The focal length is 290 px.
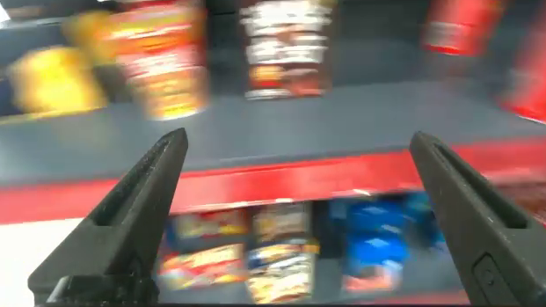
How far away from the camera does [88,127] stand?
333mm

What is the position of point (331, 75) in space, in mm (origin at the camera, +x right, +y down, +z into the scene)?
(82, -108, 397)

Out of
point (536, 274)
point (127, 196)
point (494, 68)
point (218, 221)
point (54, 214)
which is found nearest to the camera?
point (536, 274)

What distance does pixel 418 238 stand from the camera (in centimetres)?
67.9

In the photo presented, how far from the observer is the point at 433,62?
0.420 m

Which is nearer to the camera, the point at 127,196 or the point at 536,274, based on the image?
the point at 536,274

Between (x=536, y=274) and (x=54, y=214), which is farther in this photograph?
(x=54, y=214)

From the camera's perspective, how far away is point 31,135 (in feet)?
1.073

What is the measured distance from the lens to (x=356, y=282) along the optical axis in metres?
0.554

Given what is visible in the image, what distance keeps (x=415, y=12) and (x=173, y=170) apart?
0.530 meters

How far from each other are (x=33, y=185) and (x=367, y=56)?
17.36 inches

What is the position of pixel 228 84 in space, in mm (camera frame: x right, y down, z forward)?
(-62, -95, 398)

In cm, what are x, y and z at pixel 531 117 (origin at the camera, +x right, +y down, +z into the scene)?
(30.5, -4.3, 33.2)

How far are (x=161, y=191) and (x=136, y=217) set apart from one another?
0.018 m

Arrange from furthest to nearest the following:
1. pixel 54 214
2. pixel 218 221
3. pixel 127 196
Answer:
pixel 218 221 > pixel 54 214 > pixel 127 196

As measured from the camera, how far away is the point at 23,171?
290mm

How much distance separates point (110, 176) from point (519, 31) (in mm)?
670

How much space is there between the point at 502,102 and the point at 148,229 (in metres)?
0.430

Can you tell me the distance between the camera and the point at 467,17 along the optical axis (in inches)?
16.80

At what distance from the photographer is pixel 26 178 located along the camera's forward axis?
0.285 meters

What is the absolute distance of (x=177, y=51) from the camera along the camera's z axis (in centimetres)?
29.3

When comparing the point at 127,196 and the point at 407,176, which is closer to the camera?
the point at 127,196

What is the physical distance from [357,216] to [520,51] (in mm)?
375
